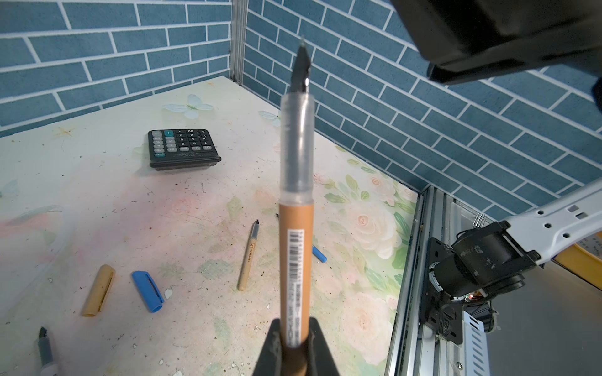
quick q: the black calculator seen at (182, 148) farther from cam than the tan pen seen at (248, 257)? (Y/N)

Y

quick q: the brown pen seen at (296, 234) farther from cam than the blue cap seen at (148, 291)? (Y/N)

N

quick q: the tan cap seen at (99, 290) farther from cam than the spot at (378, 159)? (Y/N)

N

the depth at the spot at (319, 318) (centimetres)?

Close to 32.1 centimetres.

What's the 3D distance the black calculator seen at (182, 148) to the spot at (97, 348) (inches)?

About 12.5 inches.

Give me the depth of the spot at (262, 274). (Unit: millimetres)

It's about 338 millimetres away.

